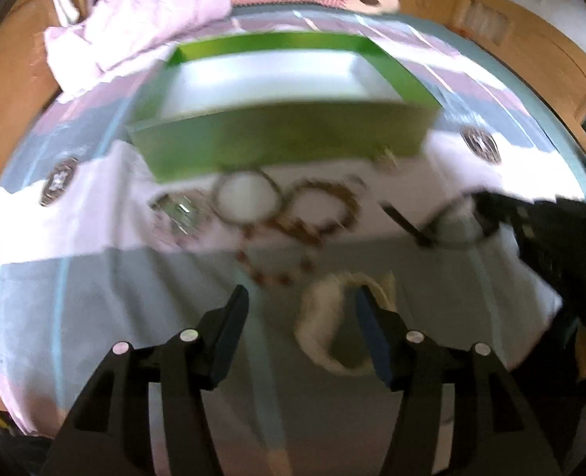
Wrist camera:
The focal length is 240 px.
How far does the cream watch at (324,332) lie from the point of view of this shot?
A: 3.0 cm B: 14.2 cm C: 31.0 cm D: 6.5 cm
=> B
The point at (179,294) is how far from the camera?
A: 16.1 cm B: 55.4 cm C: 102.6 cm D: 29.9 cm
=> A
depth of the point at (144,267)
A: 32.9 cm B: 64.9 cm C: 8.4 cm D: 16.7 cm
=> D
